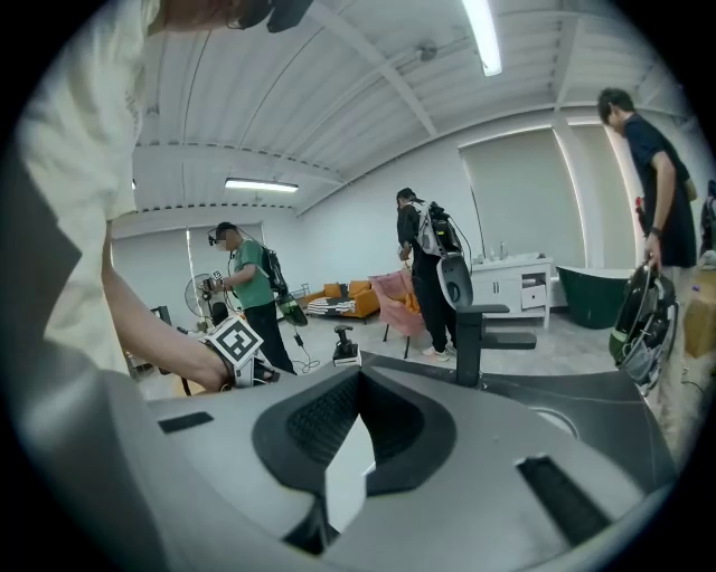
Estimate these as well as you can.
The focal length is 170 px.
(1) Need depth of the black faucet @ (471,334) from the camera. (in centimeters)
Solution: 29.3 cm
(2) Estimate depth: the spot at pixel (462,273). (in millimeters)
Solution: 1247 mm
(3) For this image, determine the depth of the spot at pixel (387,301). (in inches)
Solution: 74.0 in
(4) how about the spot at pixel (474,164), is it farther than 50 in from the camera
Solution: yep
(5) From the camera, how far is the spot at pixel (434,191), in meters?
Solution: 2.488 m
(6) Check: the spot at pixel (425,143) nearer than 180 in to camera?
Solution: yep
